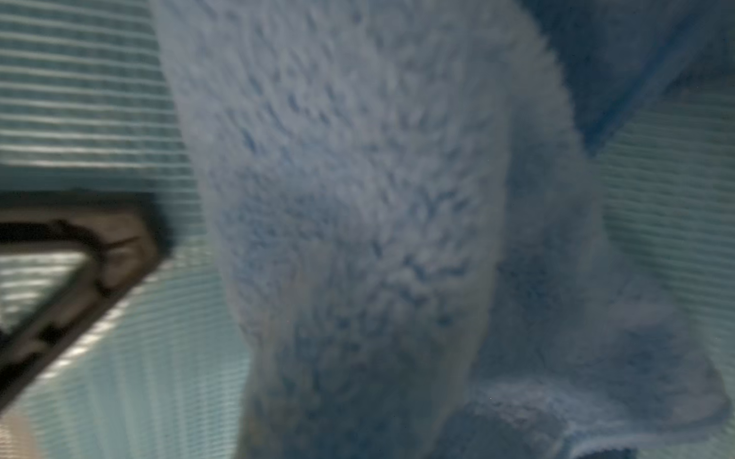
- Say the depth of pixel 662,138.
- It's roughly 9.7cm from the lens.
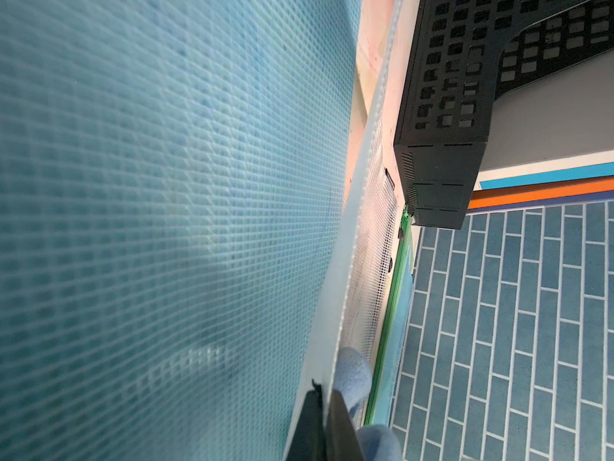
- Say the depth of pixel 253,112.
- It's roughly 8.6cm from the lens.
